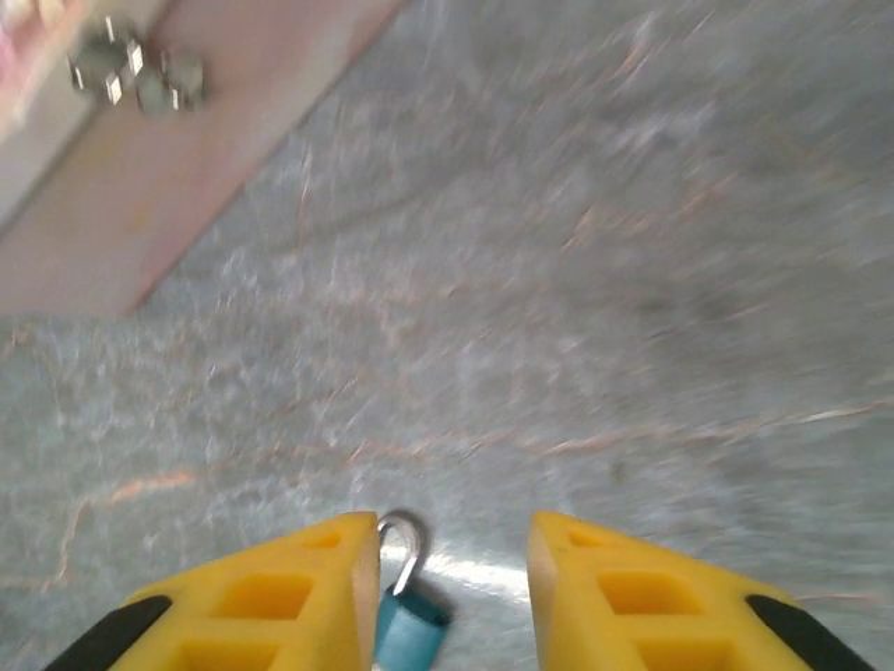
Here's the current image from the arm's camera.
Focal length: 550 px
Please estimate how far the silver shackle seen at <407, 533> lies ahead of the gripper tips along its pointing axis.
2.9in
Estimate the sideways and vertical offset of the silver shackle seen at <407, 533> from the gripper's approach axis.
left 0.7in / down 3.0in
